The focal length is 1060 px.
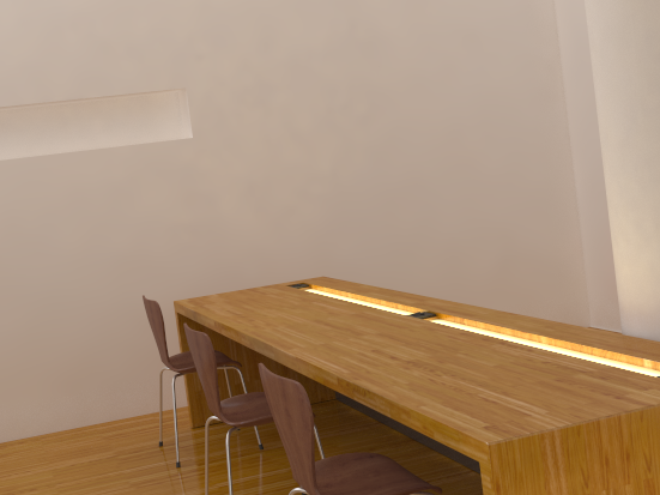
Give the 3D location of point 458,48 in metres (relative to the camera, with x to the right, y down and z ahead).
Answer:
(0.72, -1.12, 5.99)

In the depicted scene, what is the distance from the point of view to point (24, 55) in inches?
205

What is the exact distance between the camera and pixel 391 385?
8.63 ft

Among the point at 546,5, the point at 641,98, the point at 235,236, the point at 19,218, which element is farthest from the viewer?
the point at 546,5

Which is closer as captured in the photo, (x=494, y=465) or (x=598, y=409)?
(x=494, y=465)

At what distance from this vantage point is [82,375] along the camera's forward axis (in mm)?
5369

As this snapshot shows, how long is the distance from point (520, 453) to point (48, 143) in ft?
13.1

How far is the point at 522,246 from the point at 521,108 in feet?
2.61

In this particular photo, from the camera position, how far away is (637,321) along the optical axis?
9.39 feet

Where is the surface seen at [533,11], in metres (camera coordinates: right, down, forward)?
(1.18, -1.37, 6.14)

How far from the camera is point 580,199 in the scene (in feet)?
20.5

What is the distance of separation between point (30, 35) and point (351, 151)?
1.78 meters

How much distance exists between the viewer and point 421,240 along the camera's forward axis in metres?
5.96

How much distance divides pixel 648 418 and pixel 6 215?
3.83 metres

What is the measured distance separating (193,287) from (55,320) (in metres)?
0.72

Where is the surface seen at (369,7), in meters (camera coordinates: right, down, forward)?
(0.22, -1.32, 5.80)

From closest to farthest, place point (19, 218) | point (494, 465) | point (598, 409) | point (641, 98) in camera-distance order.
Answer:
point (494, 465) → point (598, 409) → point (641, 98) → point (19, 218)

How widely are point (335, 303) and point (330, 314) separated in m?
0.27

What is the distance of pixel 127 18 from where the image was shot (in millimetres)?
5377

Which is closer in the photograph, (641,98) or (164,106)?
(641,98)

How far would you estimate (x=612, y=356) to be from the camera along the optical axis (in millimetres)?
2695

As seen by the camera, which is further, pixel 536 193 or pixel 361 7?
pixel 536 193

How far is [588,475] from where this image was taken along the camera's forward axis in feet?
6.90
